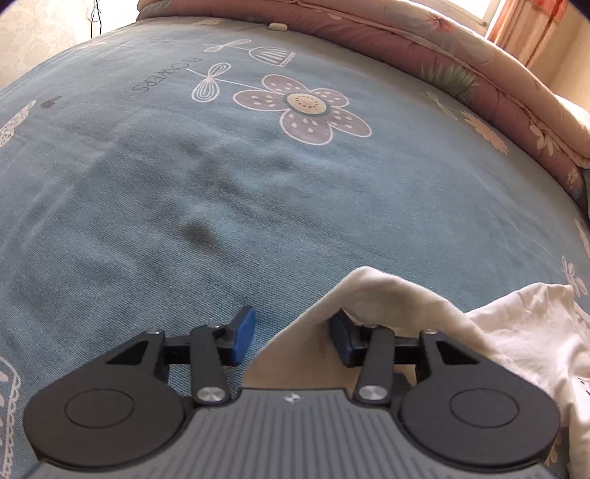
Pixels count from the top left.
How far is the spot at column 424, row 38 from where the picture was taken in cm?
49.2 cm
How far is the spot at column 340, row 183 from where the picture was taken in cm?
24.3 cm
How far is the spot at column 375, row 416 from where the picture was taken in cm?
5.0 cm
